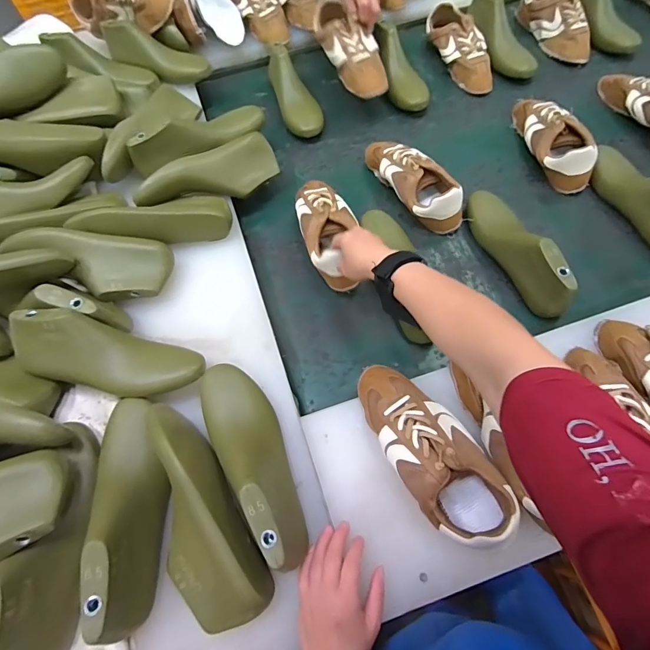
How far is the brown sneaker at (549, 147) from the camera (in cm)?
73.5
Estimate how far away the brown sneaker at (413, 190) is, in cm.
70.7
